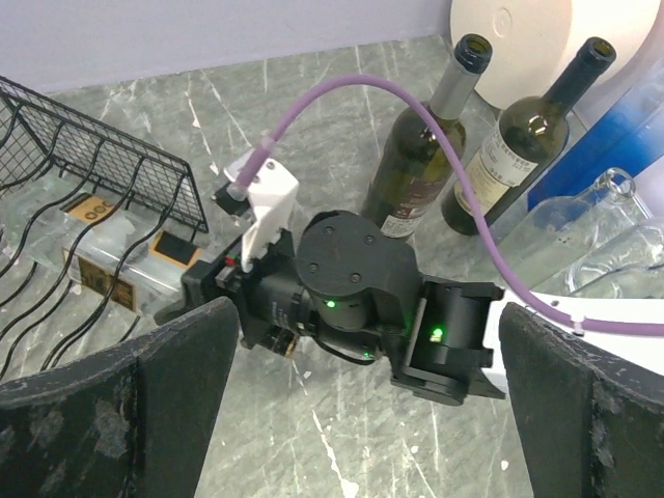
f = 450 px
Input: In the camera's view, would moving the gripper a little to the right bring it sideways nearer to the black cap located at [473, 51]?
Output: Yes.
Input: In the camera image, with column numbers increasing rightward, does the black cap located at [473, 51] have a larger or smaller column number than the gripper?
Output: Larger.
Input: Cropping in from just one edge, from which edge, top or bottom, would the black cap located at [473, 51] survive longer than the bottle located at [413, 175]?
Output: Bottom.
